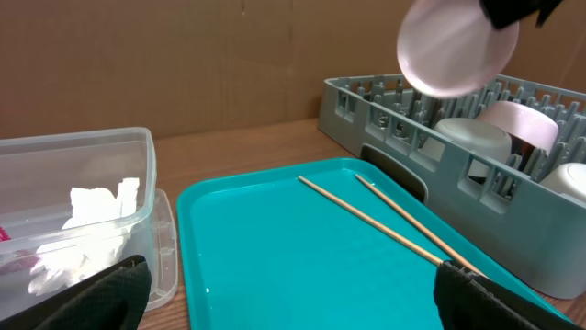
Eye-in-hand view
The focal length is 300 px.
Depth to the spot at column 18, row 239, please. 194 millimeters
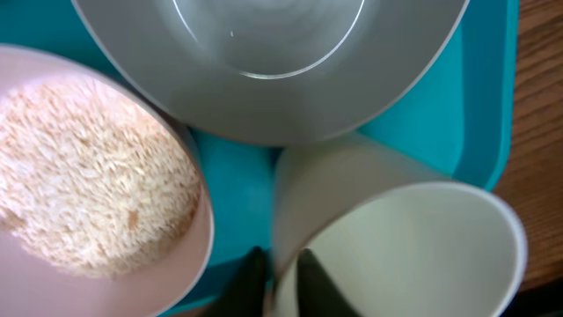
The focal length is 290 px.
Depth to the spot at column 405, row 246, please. 126 millimeters
